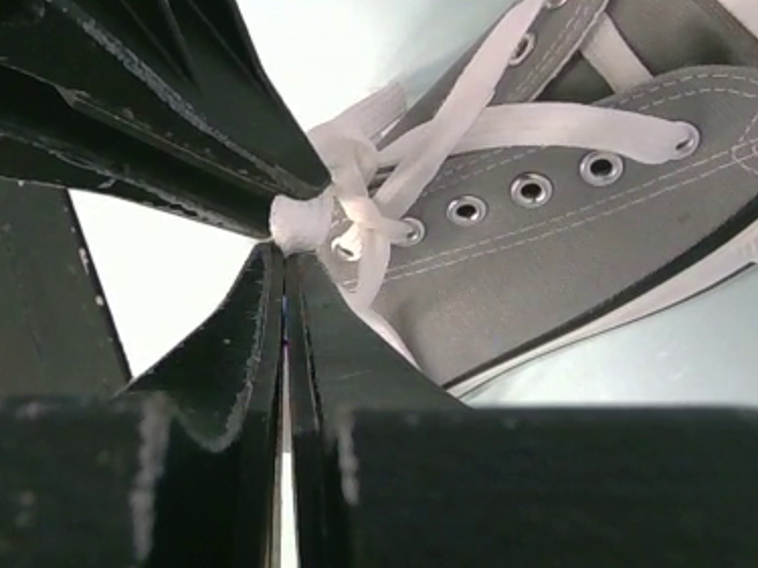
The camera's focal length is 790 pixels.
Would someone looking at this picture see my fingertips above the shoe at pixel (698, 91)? no
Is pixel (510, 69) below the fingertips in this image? no
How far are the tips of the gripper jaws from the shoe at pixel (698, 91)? 3.8 inches
